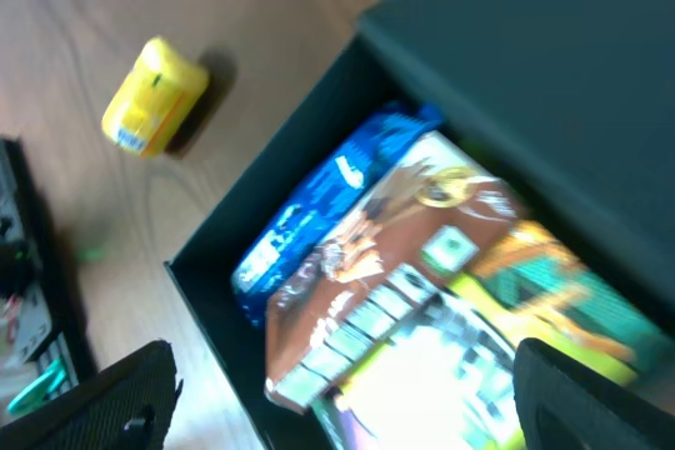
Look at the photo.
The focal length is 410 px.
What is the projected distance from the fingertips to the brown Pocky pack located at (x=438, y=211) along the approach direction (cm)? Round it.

9 cm

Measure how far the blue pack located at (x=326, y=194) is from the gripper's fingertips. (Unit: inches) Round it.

6 in

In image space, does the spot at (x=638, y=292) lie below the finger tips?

No

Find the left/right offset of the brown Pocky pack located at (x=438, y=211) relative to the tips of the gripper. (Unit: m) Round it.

Right 0.04 m

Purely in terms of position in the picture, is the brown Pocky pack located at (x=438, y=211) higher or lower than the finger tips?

Higher

